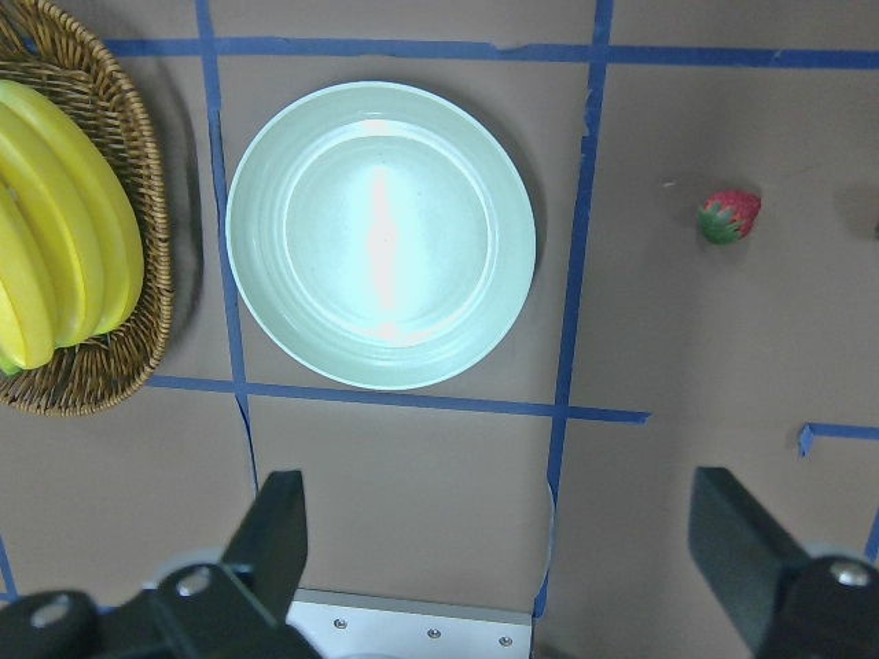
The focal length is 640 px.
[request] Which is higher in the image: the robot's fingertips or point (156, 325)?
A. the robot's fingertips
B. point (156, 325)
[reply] B.
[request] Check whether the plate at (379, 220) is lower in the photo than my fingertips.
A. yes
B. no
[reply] B.
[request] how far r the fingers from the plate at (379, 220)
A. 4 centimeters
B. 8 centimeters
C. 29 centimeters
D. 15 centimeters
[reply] C.
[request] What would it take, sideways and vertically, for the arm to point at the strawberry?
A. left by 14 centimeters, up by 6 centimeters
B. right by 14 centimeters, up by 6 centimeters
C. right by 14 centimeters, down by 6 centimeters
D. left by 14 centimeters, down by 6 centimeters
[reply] B.
